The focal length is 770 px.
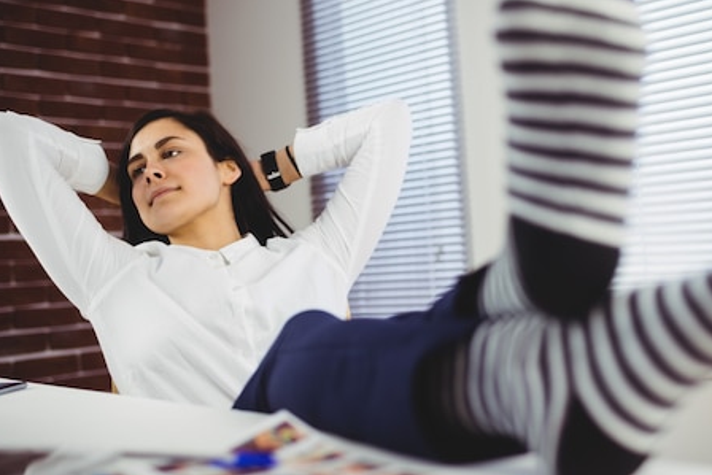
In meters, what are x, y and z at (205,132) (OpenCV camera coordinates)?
(-0.37, -0.26, 1.94)

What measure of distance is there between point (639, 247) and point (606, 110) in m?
1.82

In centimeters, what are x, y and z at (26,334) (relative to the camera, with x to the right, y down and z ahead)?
(-131, 38, 316)

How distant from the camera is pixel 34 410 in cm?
113

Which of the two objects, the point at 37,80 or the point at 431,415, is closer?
the point at 431,415

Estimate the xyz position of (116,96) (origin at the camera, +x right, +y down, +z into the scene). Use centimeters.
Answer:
(-106, -63, 348)

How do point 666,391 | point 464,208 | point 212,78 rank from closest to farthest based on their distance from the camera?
point 666,391, point 464,208, point 212,78

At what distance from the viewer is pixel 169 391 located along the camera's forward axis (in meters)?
1.58

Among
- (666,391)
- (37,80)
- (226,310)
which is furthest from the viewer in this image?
(37,80)

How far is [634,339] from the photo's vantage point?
541 mm

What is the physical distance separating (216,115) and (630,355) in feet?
11.4

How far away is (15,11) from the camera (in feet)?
10.5

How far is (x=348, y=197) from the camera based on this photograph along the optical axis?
1.90 meters

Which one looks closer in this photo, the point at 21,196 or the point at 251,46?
the point at 21,196

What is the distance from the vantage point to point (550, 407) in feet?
1.85

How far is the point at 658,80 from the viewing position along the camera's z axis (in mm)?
2200

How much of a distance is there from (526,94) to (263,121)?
10.1ft

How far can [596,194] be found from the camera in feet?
1.82

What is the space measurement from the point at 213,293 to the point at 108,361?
28 centimetres

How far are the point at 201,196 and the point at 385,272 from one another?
1.34m

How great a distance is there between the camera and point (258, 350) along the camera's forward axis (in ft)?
5.42

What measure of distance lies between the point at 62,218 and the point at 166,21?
7.46 ft

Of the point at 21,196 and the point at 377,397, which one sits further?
the point at 21,196
